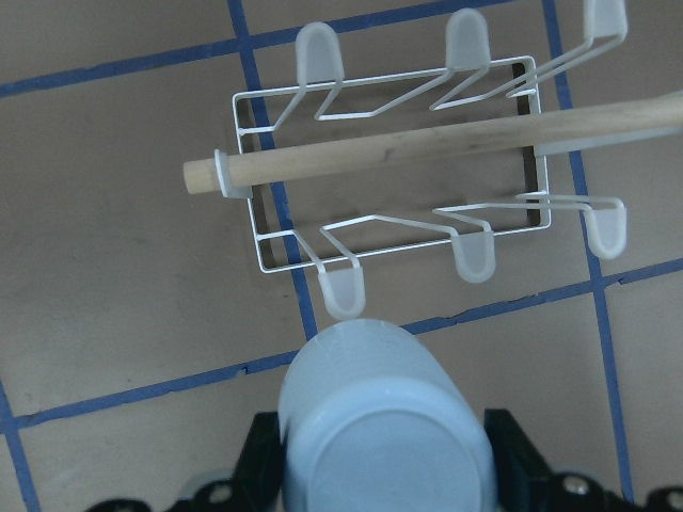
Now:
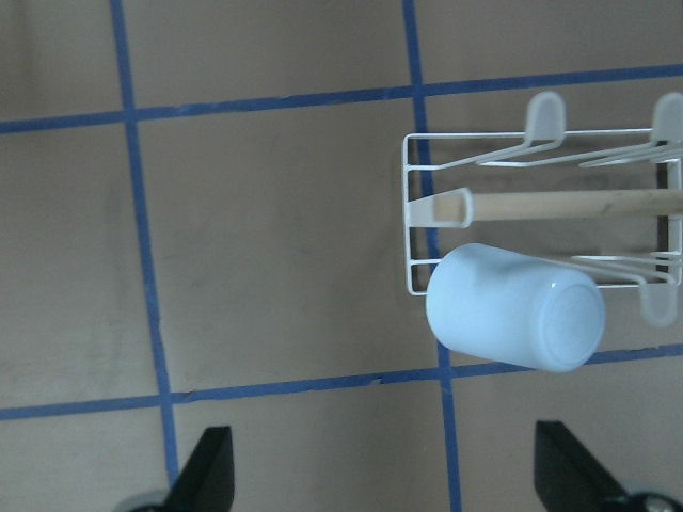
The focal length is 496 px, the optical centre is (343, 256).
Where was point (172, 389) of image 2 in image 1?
[14, 413]
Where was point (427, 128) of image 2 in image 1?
[260, 85]
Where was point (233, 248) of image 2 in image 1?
[56, 247]
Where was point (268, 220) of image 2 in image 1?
[92, 210]
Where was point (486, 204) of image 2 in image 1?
[244, 166]
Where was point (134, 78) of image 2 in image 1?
out of view
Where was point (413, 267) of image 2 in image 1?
[262, 242]
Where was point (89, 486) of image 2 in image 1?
out of view
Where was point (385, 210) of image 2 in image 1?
hidden
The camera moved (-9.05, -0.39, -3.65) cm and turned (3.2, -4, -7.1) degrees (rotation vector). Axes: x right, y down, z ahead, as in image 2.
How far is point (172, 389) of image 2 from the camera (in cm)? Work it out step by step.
Match in image 1: (14, 413)
Lens distortion: small
With the camera's turn undone = (14, 413) rotated by (-3.2, 4, 7.1) degrees = (39, 397)
Parallax in x = 39 - 172 = -133 px
Pixels from centre = 39 - 343 = -304 px
Depth = (focal length · move right - pixels from centre · move ahead) / parallax = (496 · (-9.05) - (-304) · (-3.65)) / (-133) = (-4488.8 - 1109.6) / (-133) = -5598.4 / (-133) = 42.1 cm
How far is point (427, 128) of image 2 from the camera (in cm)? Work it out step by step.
Match in image 1: (260, 85)
Lens distortion: small
With the camera's turn undone = (260, 85) rotated by (-3.2, 4, 7.1) degrees = (316, 110)
Parallax in x = 316 - 427 = -111 px
Pixels from centre = 316 - 343 = -27 px
Depth = (focal length · move right - pixels from centre · move ahead) / parallax = (496 · (-9.05) - (-27) · (-3.65)) / (-111) = (-4488.8 - 98.55) / (-111) = -4587.35 / (-111) = 41.3 cm
